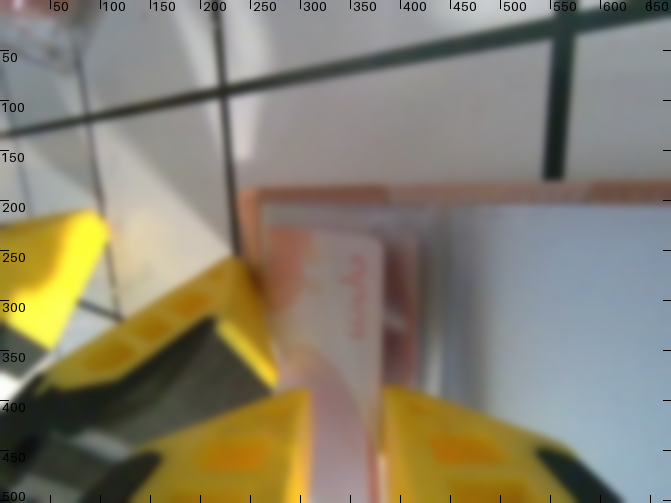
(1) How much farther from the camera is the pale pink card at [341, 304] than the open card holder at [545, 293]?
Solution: roughly 0.023 meters
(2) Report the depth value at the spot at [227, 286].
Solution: roughly 0.117 meters
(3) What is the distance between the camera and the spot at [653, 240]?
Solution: roughly 0.072 meters
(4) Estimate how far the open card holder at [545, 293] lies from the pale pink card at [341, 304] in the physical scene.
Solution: roughly 0.047 meters
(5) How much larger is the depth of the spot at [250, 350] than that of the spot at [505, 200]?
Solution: roughly 0.023 meters
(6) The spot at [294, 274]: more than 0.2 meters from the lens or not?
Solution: no
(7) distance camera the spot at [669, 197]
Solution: roughly 0.072 meters
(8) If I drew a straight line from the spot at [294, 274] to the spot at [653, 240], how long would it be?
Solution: roughly 0.083 meters
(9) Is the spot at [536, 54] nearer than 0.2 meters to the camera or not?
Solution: yes
